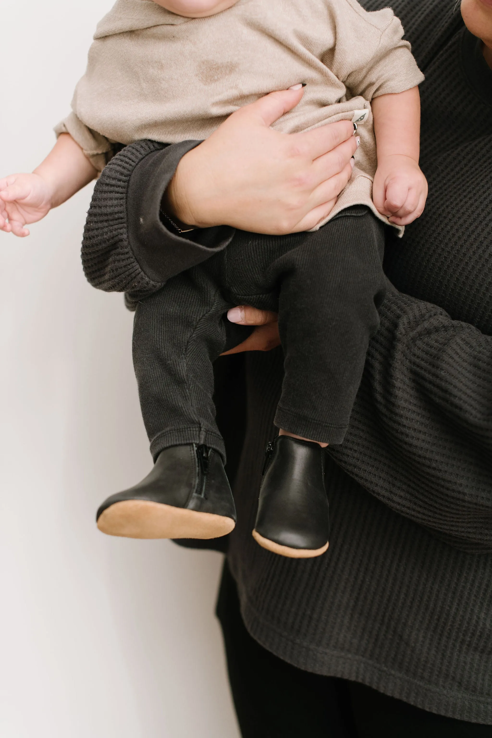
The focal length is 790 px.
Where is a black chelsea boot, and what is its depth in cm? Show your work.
Position in the image: (174, 498)
Edge pixels: (97, 523), (227, 482)
Size in the image = sqrt((227 - 97)^2 + (523 - 482)^2) = 136 px
Physical size ≈ 11.1 cm
Distance = focal length * physical size / size in the image = 790 * 11.1 / 136 = 64.5 cm
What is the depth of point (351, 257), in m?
0.696
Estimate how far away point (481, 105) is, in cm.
78.5
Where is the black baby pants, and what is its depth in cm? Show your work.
Position in the image: (308, 328)
Edge pixels: (140, 401), (381, 261)
Size in the image = sqrt((381 - 140)^2 + (401 - 261)^2) = 279 px
Physical size ≈ 24.9 cm
Distance = focal length * physical size / size in the image = 790 * 24.9 / 279 = 70.5 cm
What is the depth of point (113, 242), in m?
0.706
